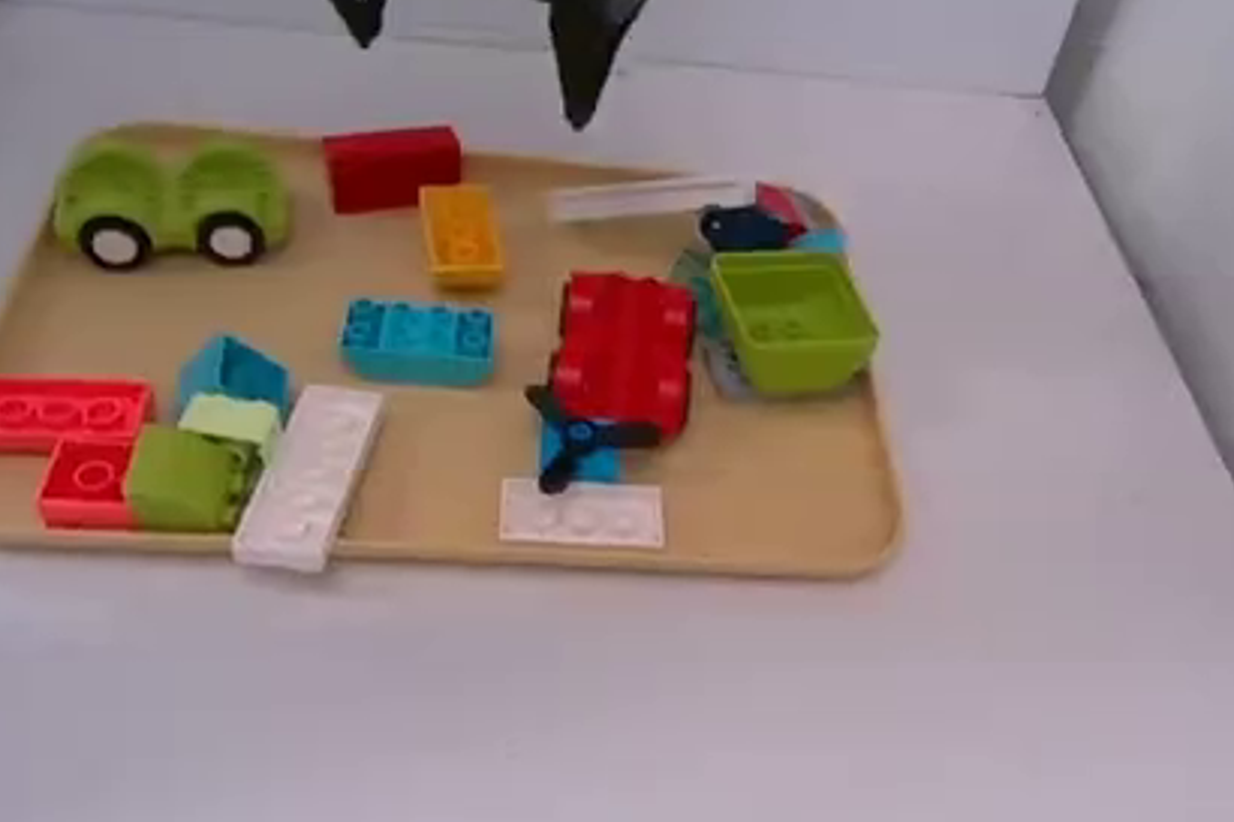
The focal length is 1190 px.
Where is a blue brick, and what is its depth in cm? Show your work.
Position in the image: (401, 341)
Edges: (341, 343), (492, 343)
Size in pixels = 492 - 341 = 151 px
Actual size ≈ 6.3 cm
Distance from the camera = focal length * actual size / size in pixels = 1190 * 6.3 / 151 = 49.6 cm
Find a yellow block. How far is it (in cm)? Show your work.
Position in the image: (461, 227)
Edges: (425, 242), (499, 231)
Size in pixels = sqrt((499 - 425)^2 + (242 - 231)^2) = 75 px
Actual size ≈ 3.5 cm
Distance from the camera = focal length * actual size / size in pixels = 1190 * 3.5 / 75 = 55.5 cm
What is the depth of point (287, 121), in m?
0.628
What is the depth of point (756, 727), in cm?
44.5
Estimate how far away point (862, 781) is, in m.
0.438
